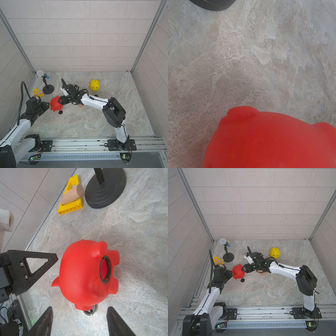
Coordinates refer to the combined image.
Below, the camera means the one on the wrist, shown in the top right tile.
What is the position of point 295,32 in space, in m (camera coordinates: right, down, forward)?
(0.068, -0.080, 0.327)

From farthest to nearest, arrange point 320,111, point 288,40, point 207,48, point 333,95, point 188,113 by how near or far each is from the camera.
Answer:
1. point 333,95
2. point 320,111
3. point 288,40
4. point 207,48
5. point 188,113

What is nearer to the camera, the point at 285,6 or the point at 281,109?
the point at 281,109

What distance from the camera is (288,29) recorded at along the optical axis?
314 mm

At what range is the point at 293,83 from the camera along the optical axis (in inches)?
11.83

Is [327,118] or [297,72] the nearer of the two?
[297,72]

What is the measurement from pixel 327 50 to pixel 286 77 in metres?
0.164

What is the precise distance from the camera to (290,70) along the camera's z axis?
0.300 metres

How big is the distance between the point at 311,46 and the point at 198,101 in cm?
26.1

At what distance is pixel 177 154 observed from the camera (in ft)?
0.473

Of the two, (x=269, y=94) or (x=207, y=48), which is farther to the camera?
(x=269, y=94)

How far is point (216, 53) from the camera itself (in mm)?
196

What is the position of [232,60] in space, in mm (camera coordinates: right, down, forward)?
(-25, -25, 212)

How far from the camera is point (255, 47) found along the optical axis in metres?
0.247

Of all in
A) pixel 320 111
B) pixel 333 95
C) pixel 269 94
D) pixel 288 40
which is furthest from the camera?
pixel 333 95

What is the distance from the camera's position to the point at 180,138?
14.9 centimetres

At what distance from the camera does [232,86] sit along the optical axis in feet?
0.677

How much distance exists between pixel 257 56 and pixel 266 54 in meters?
0.020

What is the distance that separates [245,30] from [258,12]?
1.65 inches

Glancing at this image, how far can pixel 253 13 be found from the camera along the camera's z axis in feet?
0.835

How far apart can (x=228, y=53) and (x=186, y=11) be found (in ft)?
0.207

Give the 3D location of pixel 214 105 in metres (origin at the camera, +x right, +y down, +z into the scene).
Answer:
(-0.041, 0.021, 0.183)
